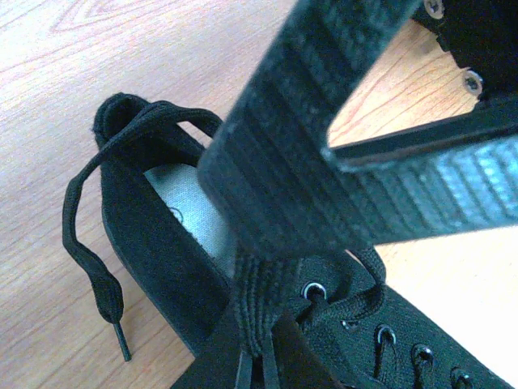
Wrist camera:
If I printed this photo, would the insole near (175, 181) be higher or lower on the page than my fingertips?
higher

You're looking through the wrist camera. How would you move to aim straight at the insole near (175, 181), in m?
left 0.040 meters, up 0.013 meters

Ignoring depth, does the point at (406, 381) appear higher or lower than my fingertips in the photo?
lower

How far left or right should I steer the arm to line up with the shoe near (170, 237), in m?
left 0.033 meters

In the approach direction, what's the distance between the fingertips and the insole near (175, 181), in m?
0.069 meters

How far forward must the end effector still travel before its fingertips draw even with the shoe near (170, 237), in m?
0.028 meters

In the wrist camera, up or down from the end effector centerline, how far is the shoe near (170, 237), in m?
up 0.008 meters

